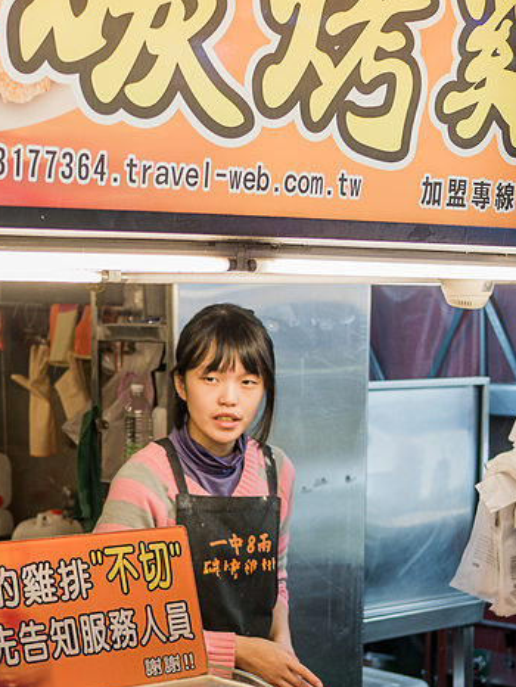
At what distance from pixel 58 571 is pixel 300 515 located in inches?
138

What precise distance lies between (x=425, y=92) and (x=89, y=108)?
2.36 ft

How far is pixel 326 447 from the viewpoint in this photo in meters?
5.69

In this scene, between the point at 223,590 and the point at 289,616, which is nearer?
the point at 223,590

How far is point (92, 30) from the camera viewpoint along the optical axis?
216 cm

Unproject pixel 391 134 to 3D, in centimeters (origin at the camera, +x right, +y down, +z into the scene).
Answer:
(24, -37, 255)

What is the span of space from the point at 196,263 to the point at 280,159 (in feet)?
0.74

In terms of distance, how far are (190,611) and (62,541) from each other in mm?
286

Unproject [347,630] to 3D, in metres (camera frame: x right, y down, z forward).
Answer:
(0.38, 1.21, 5.75)

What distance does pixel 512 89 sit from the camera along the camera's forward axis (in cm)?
274

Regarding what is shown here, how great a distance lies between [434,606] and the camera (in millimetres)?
6434

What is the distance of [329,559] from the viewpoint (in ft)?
18.6

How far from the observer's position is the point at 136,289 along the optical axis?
5.66 metres

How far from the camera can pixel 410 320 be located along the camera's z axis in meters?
7.56

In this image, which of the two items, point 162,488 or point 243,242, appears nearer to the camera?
point 243,242

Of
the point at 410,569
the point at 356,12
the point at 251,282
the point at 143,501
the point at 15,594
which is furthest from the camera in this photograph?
the point at 410,569

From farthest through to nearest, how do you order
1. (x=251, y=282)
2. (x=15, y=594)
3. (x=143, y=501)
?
(x=251, y=282)
(x=143, y=501)
(x=15, y=594)

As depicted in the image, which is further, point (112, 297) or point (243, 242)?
point (112, 297)

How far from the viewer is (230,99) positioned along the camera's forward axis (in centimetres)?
232

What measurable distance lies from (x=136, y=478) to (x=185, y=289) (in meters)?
1.48

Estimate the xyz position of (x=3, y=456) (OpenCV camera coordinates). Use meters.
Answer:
(-1.37, 0.60, 7.31)

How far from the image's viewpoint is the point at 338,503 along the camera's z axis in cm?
572

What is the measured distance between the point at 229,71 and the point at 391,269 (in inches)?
25.4
